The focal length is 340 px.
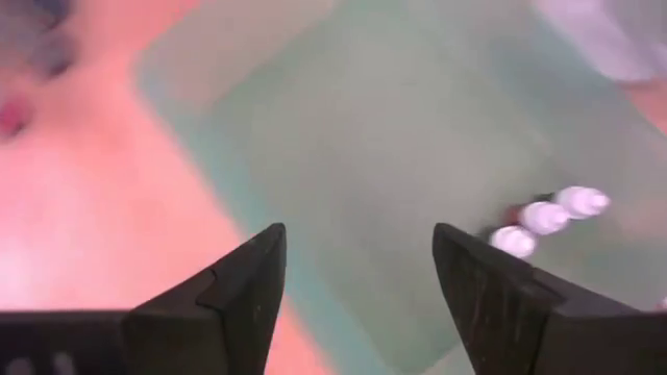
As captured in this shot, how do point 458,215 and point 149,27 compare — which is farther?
point 149,27

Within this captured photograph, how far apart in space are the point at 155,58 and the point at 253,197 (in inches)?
5.28

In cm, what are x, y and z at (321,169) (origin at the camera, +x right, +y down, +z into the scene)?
(-0.8, -1.3, 23.1)

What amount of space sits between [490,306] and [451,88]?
0.615 ft

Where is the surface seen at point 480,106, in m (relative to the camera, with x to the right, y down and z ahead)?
(0.098, -0.055, 0.224)

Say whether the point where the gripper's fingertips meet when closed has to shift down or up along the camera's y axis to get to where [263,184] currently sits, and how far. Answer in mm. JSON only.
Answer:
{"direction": "up", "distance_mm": 21}

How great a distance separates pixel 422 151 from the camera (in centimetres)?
22.5

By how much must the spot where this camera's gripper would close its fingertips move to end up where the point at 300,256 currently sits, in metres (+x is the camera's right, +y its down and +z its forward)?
(-0.033, 0.027, 0.117)

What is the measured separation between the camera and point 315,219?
228 millimetres

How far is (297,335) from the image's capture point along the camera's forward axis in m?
0.220

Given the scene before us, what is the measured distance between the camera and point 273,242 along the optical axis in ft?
0.287

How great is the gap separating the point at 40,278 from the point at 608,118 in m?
0.407

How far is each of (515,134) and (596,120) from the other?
51 mm

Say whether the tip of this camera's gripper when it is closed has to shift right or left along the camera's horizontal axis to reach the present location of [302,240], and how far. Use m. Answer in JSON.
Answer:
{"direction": "left", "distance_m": 0.031}

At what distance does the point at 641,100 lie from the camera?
0.213 m

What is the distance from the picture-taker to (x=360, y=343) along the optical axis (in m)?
0.215

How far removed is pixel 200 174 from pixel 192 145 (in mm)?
23

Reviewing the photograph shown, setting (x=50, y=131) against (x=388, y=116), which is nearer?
(x=388, y=116)

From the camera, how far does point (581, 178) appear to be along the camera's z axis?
0.212 meters

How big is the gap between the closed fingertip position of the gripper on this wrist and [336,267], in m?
0.118

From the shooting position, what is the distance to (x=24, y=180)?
0.255 m

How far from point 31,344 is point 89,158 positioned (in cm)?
26.4

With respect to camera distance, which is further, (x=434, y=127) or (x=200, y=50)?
(x=200, y=50)

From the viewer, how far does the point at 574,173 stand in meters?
0.212

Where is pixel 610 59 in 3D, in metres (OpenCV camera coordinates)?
(0.174, -0.081, 0.211)
